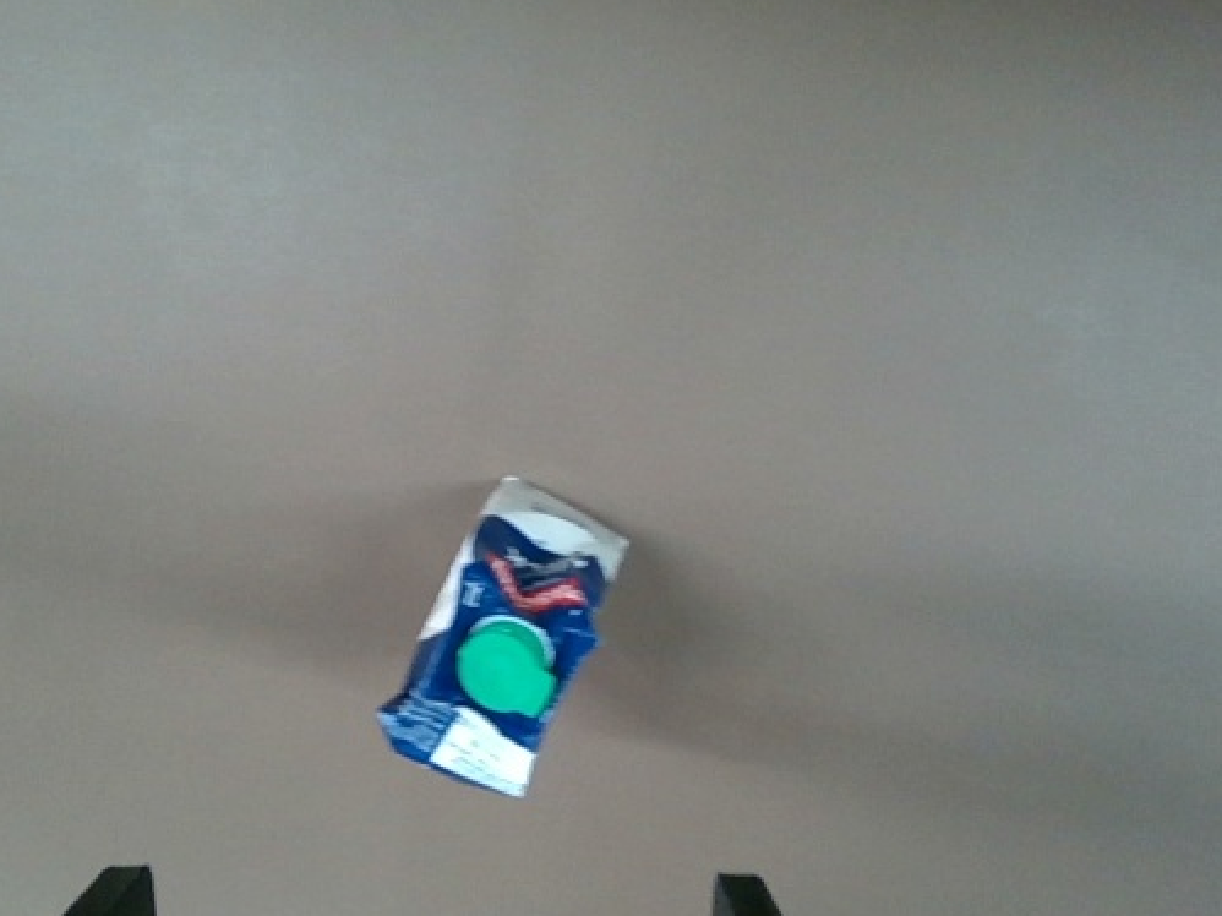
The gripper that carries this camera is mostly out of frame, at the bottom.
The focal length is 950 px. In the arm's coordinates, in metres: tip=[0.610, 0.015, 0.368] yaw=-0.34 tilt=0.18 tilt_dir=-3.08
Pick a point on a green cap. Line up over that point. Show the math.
Green cap: pixel (503, 660)
Where the gripper would land: (558, 619)
Error right in the picture: about -0.018 m
Error up in the picture: about -0.010 m
Picture right, in the arm's axes = (cos(yaw), sin(yaw)) = (cos(-0.34), sin(-0.34)) = (0.943, -0.333)
Picture up, in the arm's axes = (-sin(yaw), cos(yaw)) = (0.333, 0.943)
Move = error right * picture right + error up * picture up = -0.018 * (0.943, -0.333) + (-0.010) * (0.333, 0.943) = (-0.020, -0.003) m
Goal = tip + move = (0.610, 0.015) + (-0.020, -0.003) = (0.590, 0.012) m
Distance to move = sqrt((-0.020)^2 + (-0.003)^2) = 0.02022 m
Already lined up (within 0.02 m)? 0.02022 >= 0.02, so no
